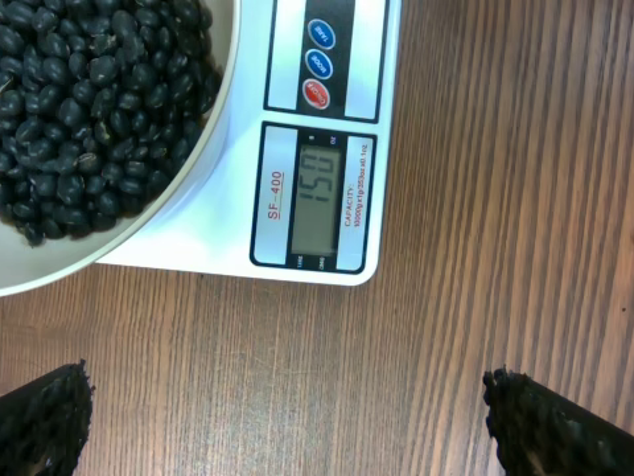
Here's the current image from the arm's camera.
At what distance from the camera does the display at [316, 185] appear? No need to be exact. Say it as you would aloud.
two hundred four millimetres

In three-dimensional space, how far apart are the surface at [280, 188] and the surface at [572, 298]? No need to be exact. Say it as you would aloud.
one hundred sixty millimetres

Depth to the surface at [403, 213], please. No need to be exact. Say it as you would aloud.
two hundred twenty-two millimetres

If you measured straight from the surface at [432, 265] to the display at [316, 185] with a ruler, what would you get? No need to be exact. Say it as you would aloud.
seventy-three millimetres

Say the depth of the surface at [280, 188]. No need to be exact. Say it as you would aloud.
two hundred one millimetres

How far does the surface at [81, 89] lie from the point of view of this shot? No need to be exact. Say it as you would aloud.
one hundred fifty-seven millimetres

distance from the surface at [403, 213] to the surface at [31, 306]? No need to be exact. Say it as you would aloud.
two hundred one millimetres

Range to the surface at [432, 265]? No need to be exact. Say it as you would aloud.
two hundred twenty-two millimetres

